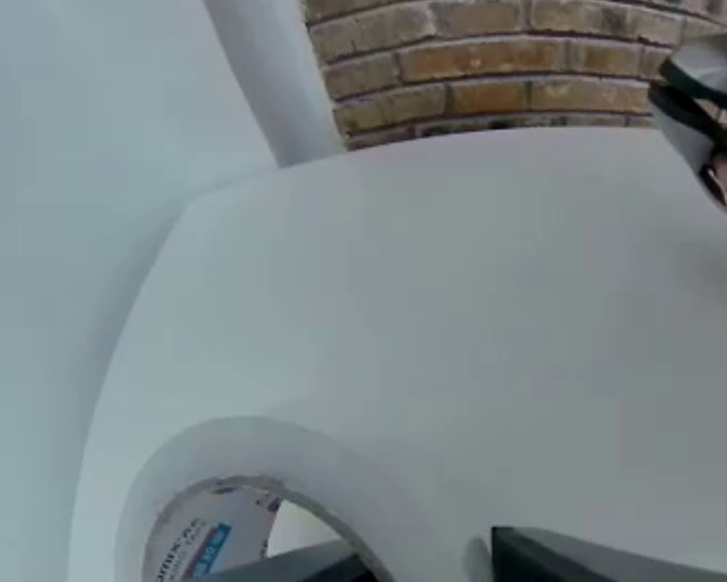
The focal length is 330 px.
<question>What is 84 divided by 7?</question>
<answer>84 divided by 7 is 12.</answer>
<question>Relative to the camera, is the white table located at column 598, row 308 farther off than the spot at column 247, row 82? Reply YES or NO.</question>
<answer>NO</answer>
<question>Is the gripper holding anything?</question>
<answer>The gripper's jaws are open and don't appear to be holding anything, though one is by the roll at the bottom left.</answer>
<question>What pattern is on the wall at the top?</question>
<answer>It has rows of brownish bricks separated by mortar lines.</answer>
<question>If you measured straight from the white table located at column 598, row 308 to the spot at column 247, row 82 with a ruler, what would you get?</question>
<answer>39.2 centimeters</answer>
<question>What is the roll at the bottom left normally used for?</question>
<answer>sticking or sealing things</answer>
